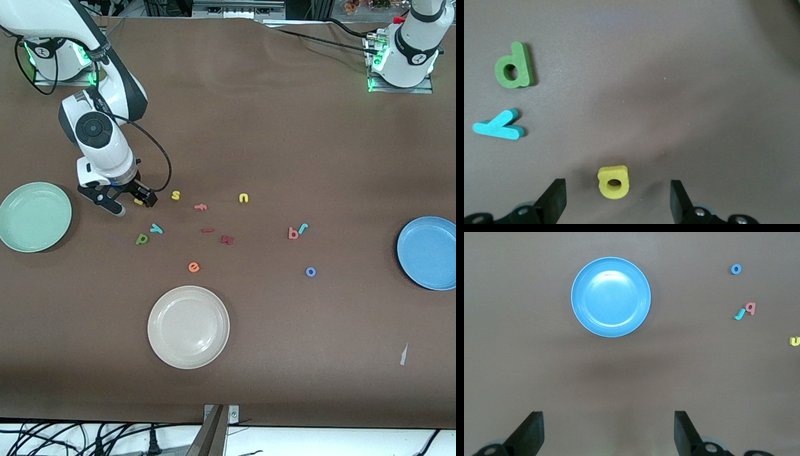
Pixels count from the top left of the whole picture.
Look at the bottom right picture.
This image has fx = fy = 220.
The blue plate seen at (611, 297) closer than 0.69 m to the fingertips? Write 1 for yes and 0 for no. 1
